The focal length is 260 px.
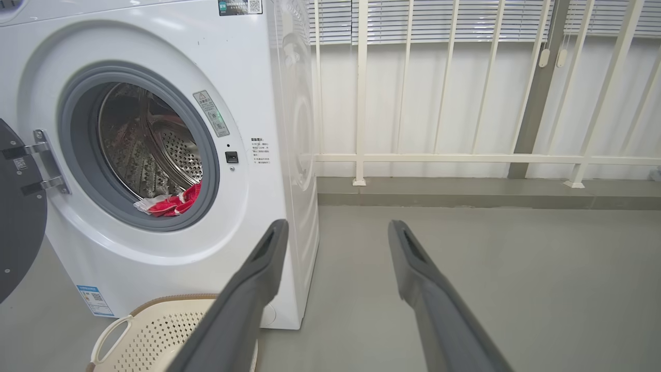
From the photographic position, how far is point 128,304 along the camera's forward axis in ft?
2.068

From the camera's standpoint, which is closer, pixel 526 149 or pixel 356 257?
pixel 356 257

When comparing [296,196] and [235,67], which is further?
[296,196]

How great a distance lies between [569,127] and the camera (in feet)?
4.063

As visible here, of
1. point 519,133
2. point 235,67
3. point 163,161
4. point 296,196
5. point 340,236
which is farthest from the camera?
point 519,133

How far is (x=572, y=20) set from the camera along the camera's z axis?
1.085 meters

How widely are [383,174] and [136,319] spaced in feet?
4.073

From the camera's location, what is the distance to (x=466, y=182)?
135.7 centimetres

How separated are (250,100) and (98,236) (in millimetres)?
501

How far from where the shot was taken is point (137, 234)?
1.862ft

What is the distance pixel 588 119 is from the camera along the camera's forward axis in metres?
1.204

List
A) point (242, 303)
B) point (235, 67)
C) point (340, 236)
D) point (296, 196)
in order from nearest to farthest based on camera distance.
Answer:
point (242, 303), point (235, 67), point (296, 196), point (340, 236)

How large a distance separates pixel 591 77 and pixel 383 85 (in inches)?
38.98

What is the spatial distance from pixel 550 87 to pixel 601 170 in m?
0.537

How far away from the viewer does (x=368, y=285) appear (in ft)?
2.536

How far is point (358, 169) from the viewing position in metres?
1.332

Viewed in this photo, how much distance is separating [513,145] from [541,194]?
30.5 cm

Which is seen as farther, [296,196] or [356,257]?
[356,257]

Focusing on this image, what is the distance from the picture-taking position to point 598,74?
1.121 metres

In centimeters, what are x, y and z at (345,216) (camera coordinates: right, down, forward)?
(7.7, 14.2, 116.4)

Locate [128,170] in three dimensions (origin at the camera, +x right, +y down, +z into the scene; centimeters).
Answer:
(-52.6, -4.2, 65.2)

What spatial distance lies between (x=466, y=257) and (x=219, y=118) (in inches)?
35.14

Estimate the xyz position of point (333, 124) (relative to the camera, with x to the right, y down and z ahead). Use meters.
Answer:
(0.025, -0.321, 1.306)
